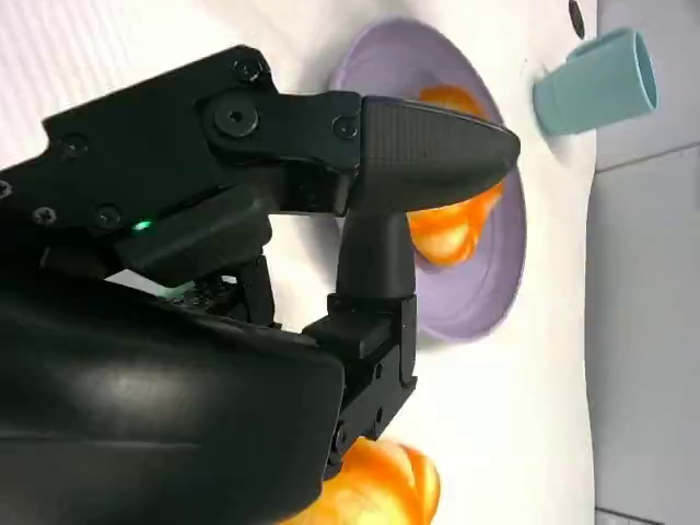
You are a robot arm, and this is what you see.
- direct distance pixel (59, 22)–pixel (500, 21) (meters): 0.403
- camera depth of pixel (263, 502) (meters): 0.064
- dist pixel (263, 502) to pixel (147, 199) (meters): 0.050
